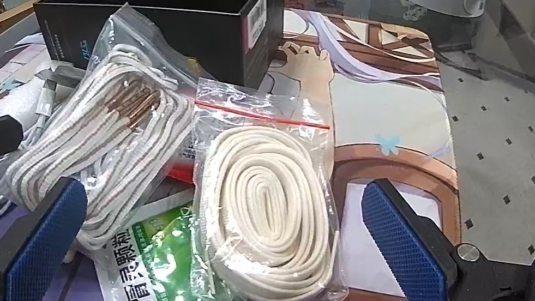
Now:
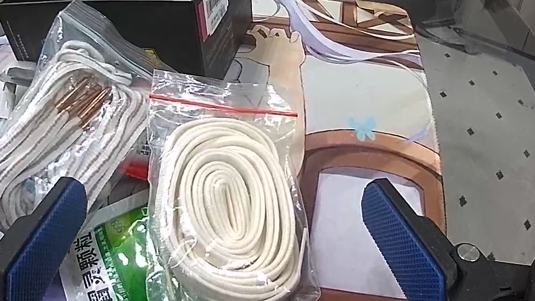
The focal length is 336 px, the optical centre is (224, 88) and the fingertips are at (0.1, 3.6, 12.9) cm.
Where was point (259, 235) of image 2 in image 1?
[296, 235]
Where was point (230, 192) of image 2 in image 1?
[269, 195]
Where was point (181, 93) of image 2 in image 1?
[223, 101]
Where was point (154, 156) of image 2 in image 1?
[199, 159]
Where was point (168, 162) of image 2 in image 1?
[212, 165]
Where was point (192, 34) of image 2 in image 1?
[236, 46]
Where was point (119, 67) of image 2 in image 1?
[166, 72]
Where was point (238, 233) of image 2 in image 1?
[275, 233]
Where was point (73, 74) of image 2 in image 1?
[125, 76]
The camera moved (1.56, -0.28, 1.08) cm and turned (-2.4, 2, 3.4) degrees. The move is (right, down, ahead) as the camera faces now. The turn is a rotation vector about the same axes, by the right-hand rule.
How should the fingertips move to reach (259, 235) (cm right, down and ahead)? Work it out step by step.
Match in image 1: (296, 235)
Lens distortion: too large to triangulate
Estimated depth ≈ 12.4 cm
Right of the camera ≈ 1.4 cm
Down from the camera ≈ 5.8 cm
Offset = (right, down, depth) - fingertips = (1.4, 5.8, 12.4) - (0.1, 3.6, 12.9) = (1.3, 2.2, -0.5) cm
Between the fingers? no
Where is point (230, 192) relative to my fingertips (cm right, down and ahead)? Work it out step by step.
Match in image 1: (269, 195)
Lens distortion: too large to triangulate
Estimated depth ≈ 13.6 cm
Right of the camera = (x - centre x) × depth / focal length = (230 - 224) × 13.6 / 336 = 0.2 cm
Down from the camera = (y - centre y) × depth / focal length = (192 - 88) × 13.6 / 336 = 4.2 cm
Offset = (right, down, depth) - fingertips = (0.2, 4.2, 13.6) - (0.1, 3.6, 12.9) = (0.1, 0.6, 0.7) cm
Between the fingers? yes
